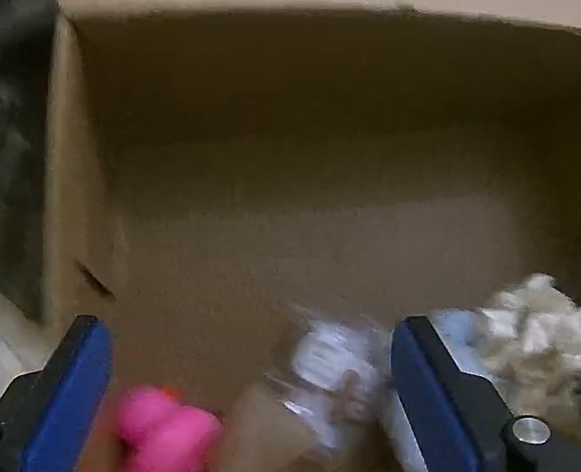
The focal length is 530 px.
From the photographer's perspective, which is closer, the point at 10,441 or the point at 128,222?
the point at 10,441

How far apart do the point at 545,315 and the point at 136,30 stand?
0.612 ft

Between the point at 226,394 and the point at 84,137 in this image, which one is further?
the point at 226,394

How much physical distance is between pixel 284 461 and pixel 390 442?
52mm

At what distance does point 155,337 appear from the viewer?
9.35 inches

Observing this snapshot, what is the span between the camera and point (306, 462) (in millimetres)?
227

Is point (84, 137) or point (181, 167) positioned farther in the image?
point (181, 167)

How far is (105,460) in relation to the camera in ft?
0.583

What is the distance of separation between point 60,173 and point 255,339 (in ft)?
0.420

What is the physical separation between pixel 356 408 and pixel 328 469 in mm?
32

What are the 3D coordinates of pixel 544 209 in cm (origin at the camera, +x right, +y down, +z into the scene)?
(15.1, -1.3, 29.1)

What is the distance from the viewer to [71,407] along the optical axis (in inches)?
3.52

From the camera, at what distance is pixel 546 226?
288 millimetres

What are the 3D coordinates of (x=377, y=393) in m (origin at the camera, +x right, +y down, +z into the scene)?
(0.042, 0.075, 0.244)

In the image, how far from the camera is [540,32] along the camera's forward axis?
198mm

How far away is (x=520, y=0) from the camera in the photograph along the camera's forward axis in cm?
21.2

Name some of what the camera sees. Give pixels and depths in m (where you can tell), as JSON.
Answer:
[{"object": "pink rubber duck", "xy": [167, 438], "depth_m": 0.191}, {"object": "open cardboard box", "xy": [344, 79], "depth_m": 0.226}, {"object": "crumpled beige cloth", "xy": [543, 330], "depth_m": 0.184}, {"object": "clear plastic bag", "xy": [318, 391]}]

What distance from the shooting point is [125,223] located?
24.9 cm
